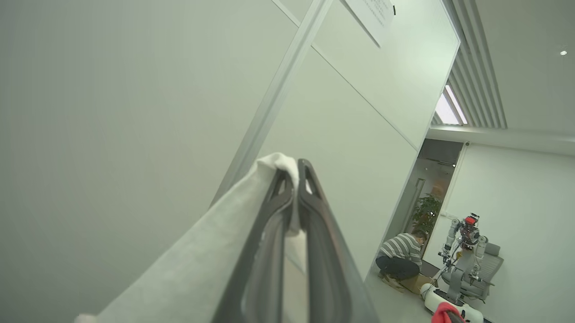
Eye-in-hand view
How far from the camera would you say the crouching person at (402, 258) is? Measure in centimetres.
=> 254.2 centimetres from the camera.
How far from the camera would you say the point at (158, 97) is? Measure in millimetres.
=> The point at (158, 97) sits about 470 millimetres away.
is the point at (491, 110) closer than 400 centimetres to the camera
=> yes
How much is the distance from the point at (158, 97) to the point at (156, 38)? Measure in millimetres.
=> It comes to 118 millimetres.
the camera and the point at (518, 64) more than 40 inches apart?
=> yes
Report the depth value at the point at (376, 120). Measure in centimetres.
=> It's about 90.4 centimetres away.
